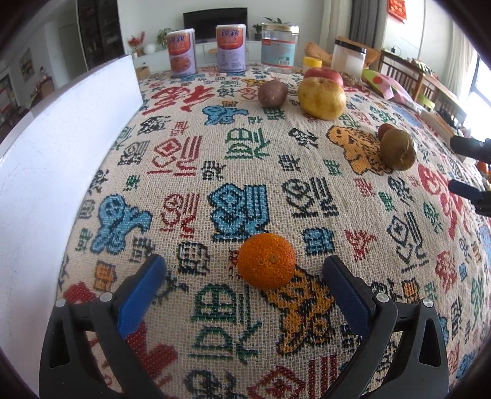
Question: Give me the range from the camera to the green-brown round fruit at (398, 149). Tell me briefly.
Answer: Roughly 5.5 inches from the viewpoint.

Question: Before I do anything, I need to know how wide the orange at (266, 261) is. Tell me briefly.
Answer: I'd say 1.2 inches.

Question: Please estimate how far the red apple at (324, 75) lies from the patterned tablecloth at (245, 172). Tell me briefly.
Answer: I get 8.3 inches.

Question: Which is nearer to the camera, would you say: the patterned tablecloth at (245, 172) or the yellow fruit at (321, 98)? Tell me briefly.
Answer: The patterned tablecloth is nearer.

Question: What's the camera depth reading for the purple-brown tuber at (272, 94)? Tell me briefly.
Answer: Around 7.8 inches.

Question: What's nearer the camera in this picture, the small yellow-lidded jar at (312, 63) or the red apple at (324, 75)? Tell me briefly.
Answer: It looks like the red apple is nearer.

